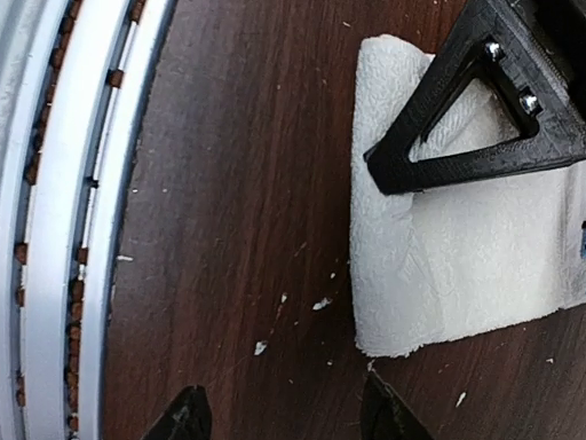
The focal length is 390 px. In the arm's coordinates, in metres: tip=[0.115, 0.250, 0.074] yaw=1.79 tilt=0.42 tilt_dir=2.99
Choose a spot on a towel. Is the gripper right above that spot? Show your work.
Towel: at (452, 262)
Spot straight below the gripper: (262, 322)
Offset right in the image ≈ 0.081 m
Offset up in the image ≈ 0.023 m
Image right, in the arm's axes = (cos(yaw), sin(yaw)) = (cos(1.79), sin(1.79)) = (-0.217, 0.976)
Image up, in the arm's axes = (-sin(yaw), cos(yaw)) = (-0.976, -0.217)
Move = offset right × image right + offset up × image up = 0.081 × (-0.217, 0.976) + 0.023 × (-0.976, -0.217) = (-0.040, 0.074) m
Target = tip + move = (0.115, 0.250) + (-0.040, 0.074) = (0.075, 0.324) m
Distance to move = √((-0.040)² + 0.074²) = 0.084 m
Lined up (within 0.02 m)? 0.084 ≥ 0.02, so no
